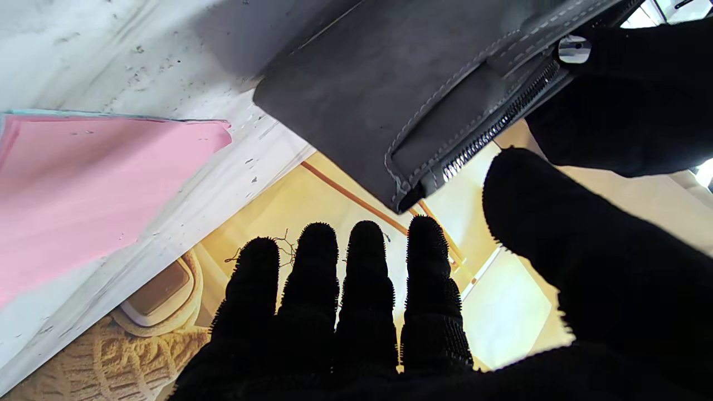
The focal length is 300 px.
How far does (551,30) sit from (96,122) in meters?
0.209

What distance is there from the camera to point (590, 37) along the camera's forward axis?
0.148m

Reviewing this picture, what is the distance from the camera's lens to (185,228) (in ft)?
1.277

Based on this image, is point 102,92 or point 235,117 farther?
point 235,117

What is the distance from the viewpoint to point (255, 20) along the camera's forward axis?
16.9 cm

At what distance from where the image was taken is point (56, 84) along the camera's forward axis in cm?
11.5

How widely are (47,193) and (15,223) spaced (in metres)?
0.024

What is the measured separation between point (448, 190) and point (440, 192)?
21 millimetres

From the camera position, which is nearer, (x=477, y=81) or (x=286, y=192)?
(x=477, y=81)

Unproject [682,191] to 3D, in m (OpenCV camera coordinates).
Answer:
(0.957, -0.027, 0.870)

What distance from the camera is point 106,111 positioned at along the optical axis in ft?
0.472

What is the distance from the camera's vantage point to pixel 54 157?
14.0 centimetres

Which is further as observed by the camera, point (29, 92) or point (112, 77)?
point (112, 77)

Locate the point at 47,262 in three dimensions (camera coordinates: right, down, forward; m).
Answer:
(-0.217, 0.044, 0.212)

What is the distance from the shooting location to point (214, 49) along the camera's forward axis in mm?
163

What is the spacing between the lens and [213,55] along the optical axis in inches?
6.55

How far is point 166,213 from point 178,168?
8.6cm

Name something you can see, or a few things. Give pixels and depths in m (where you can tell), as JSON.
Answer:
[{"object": "pink paper", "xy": [84, 184], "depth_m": 0.173}, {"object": "zipper", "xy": [496, 131]}]
